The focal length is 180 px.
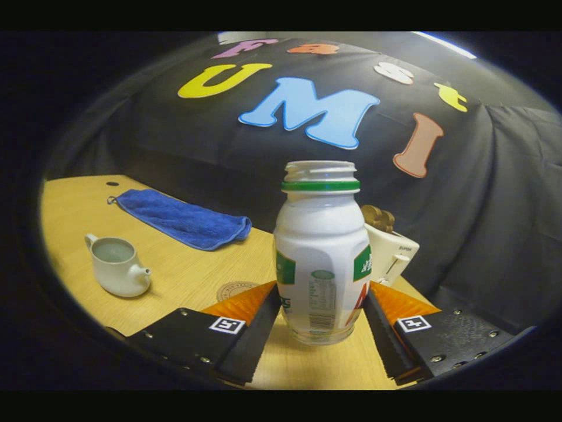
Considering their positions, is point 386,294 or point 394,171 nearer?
point 386,294

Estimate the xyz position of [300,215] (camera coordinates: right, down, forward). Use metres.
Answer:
(0.010, 0.003, 0.092)

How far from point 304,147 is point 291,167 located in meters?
0.42

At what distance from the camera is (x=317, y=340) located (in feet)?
0.35

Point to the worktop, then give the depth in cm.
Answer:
(190, 275), 25.6 cm

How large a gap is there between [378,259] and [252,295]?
0.31m

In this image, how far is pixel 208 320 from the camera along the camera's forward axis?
0.225 ft

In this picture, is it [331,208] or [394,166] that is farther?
[394,166]

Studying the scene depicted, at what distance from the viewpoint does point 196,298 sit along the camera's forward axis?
0.704 feet

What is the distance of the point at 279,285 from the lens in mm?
106

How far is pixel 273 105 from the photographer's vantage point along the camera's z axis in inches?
17.15

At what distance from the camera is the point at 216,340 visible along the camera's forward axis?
0.171 feet

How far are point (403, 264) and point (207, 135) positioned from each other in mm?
676

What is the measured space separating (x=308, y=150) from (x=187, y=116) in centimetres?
45.4

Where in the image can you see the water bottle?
(320, 252)

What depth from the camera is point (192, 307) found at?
0.19 m

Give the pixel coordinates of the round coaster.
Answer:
(233, 289)

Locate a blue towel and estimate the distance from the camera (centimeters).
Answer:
(181, 215), 39.7 centimeters

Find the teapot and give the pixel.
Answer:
(115, 273)

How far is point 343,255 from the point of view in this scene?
84 millimetres

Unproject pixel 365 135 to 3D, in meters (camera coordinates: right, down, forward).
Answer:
(0.240, -0.270, 0.443)

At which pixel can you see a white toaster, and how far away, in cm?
(393, 254), 30.8 cm

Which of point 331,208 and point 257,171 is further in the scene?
point 257,171
